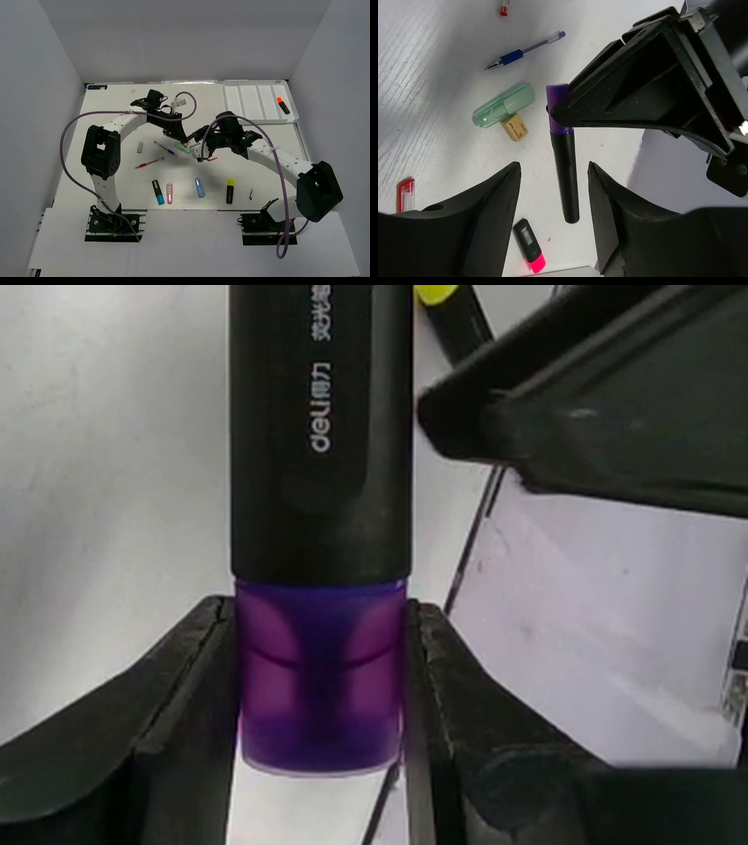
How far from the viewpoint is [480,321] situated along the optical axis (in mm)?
399

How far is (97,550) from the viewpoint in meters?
0.270

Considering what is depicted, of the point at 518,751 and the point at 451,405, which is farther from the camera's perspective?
the point at 451,405

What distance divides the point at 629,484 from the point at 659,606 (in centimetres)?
58.3

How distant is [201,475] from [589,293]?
0.164 metres

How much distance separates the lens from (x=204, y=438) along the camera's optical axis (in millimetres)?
298

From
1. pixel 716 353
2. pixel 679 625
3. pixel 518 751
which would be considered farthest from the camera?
pixel 679 625

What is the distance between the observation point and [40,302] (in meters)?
0.243

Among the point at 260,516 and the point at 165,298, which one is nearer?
the point at 260,516

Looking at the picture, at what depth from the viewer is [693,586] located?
739mm

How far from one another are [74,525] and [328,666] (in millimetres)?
153

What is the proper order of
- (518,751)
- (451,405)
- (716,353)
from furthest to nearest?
(451,405) > (716,353) > (518,751)

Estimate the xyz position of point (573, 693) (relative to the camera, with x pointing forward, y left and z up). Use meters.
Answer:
(0.566, -0.123, -0.079)

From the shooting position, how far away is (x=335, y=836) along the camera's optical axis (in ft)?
1.271

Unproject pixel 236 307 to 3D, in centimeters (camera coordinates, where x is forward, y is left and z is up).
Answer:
(12.5, 1.9, 3.6)

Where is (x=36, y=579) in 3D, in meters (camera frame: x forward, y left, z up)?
(0.255, 0.096, -0.004)

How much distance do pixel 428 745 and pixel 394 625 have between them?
0.050 m

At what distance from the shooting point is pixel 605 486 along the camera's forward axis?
0.396 feet

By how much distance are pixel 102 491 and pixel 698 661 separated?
62.8 cm

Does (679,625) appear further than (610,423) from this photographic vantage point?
Yes

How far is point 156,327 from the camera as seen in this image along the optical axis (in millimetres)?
275

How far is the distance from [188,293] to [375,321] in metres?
0.179

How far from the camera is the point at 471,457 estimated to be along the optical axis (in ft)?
0.547
